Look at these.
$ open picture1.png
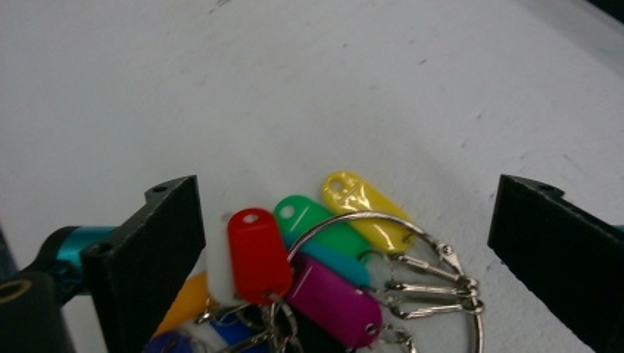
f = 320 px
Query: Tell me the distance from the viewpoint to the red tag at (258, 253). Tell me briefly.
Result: About 12.4cm.
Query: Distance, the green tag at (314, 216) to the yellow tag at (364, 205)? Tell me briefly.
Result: They're about 2.3cm apart.
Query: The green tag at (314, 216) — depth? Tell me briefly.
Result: The camera is 14.0cm from the green tag at (314, 216).
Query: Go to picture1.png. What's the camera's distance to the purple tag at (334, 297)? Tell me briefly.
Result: It's about 11.8cm away.
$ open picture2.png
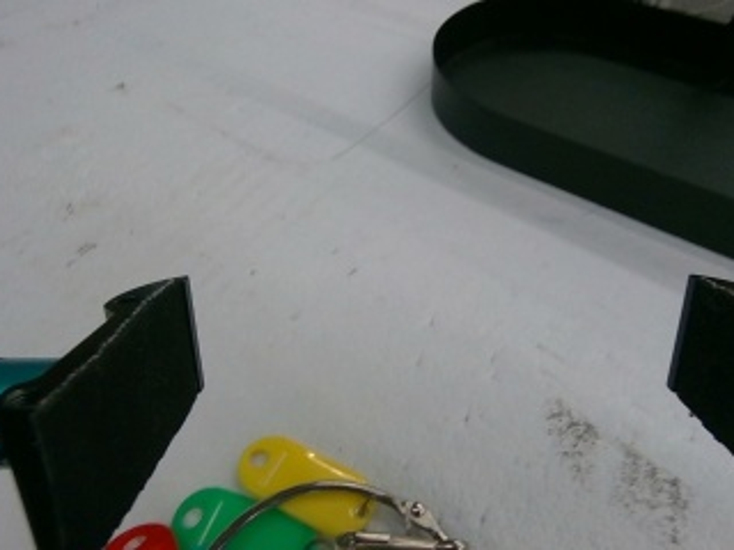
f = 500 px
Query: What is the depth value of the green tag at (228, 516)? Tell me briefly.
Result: The green tag at (228, 516) sits about 15.2cm away.
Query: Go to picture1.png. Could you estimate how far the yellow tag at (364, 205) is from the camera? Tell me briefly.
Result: About 14.3cm.
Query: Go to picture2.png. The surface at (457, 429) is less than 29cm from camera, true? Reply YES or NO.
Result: YES
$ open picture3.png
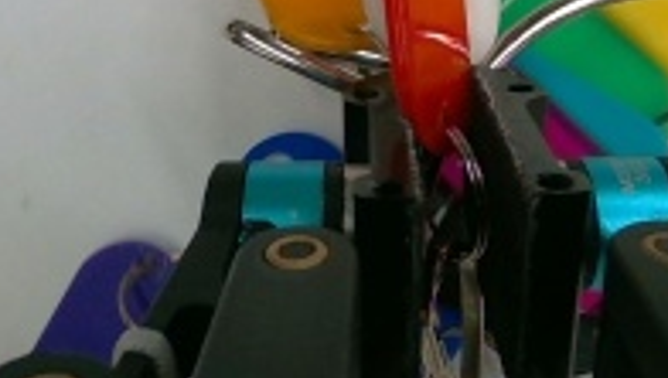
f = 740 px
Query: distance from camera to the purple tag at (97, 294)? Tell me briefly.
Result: 13.2cm, roughly.
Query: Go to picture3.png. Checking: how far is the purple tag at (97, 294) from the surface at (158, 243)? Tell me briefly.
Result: They're about 1.3cm apart.
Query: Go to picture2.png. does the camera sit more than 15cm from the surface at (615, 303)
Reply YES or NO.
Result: YES
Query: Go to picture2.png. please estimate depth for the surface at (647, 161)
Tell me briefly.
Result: Approximately 26.0cm.
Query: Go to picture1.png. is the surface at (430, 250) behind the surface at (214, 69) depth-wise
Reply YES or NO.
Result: NO
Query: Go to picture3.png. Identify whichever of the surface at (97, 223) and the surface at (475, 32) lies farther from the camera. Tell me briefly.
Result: The surface at (97, 223) is the more distant one.
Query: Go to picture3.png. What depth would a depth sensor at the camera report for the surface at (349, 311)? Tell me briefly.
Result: 6.4cm, roughly.
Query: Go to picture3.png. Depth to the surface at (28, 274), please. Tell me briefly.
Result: It's about 13.8cm away.
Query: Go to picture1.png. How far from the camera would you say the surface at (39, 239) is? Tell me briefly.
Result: It's 15.5cm away.
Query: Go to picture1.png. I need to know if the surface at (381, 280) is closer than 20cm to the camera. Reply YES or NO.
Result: YES
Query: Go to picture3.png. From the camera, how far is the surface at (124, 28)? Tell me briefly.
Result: That's 13.9cm.
